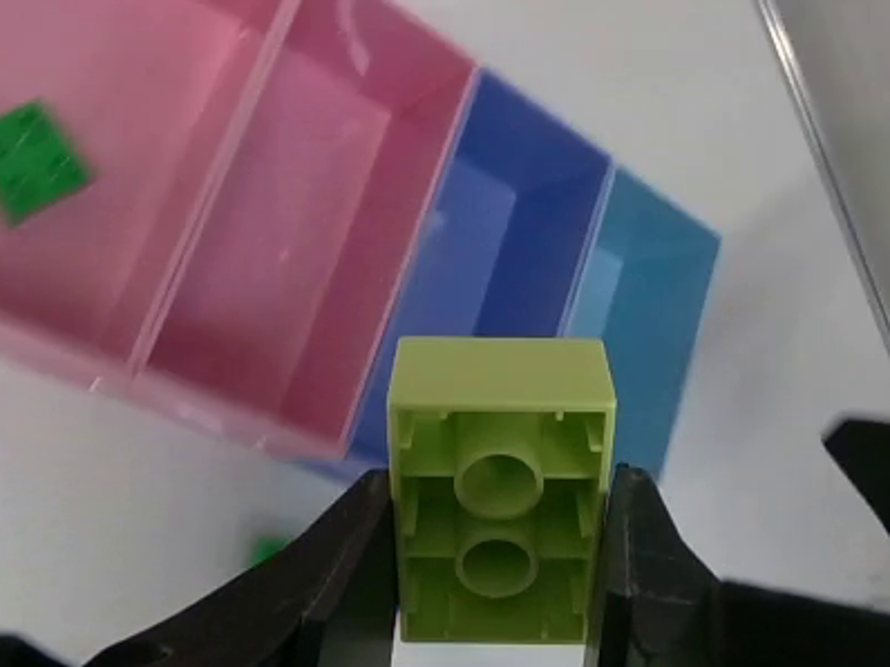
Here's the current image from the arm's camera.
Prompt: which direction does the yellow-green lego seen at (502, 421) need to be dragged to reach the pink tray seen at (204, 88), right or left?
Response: left

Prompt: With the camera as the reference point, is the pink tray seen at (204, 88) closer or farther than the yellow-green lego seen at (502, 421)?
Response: farther

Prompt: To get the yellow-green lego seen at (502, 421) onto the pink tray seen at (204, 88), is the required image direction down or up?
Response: up

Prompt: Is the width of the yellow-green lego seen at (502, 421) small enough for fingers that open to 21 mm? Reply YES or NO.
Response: NO

